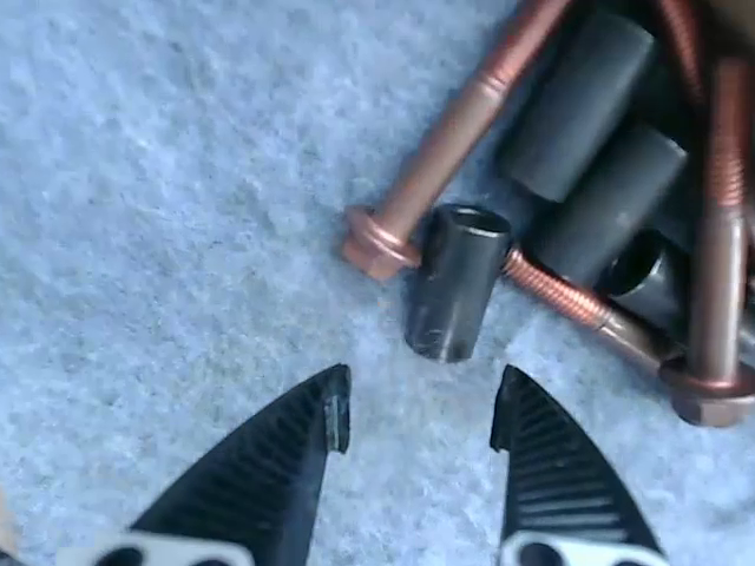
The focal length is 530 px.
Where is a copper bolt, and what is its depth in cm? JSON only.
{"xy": [466, 136], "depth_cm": 11.2}
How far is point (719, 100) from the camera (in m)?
0.10
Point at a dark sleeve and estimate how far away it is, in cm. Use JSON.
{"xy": [458, 283], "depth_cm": 12.0}
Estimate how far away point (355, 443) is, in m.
0.16
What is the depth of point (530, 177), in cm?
11.0
